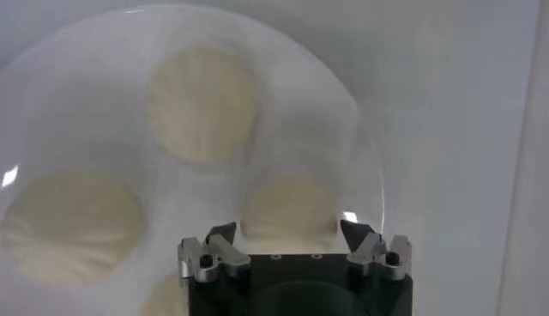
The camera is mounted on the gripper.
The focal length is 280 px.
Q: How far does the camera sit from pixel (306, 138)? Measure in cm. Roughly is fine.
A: 24cm
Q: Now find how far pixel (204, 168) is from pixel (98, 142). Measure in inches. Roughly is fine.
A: 3in
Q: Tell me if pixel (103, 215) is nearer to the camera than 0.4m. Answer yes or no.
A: Yes
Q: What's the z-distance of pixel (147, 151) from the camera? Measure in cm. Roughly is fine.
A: 21cm
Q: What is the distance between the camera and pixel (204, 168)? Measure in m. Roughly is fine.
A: 0.23m
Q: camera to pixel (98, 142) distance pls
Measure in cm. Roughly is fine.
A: 20cm
